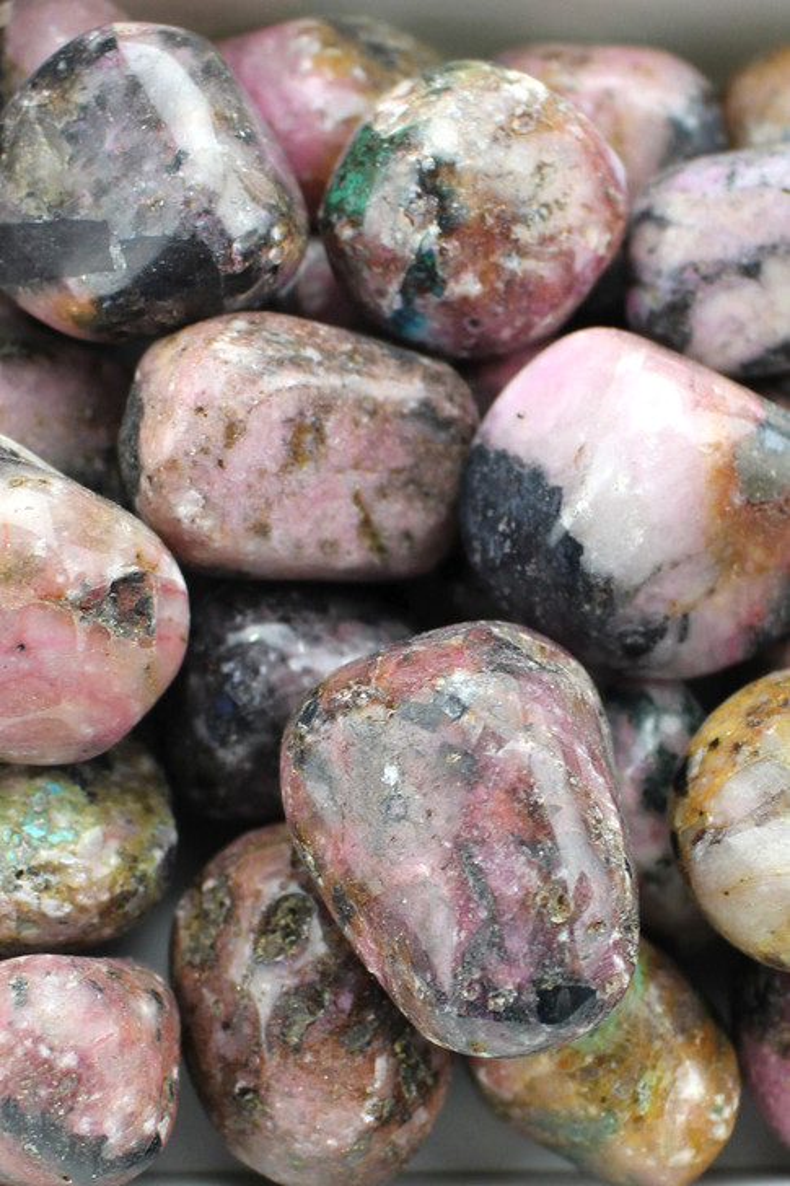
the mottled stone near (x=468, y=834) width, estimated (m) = 0.02
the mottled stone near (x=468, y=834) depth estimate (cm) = 11
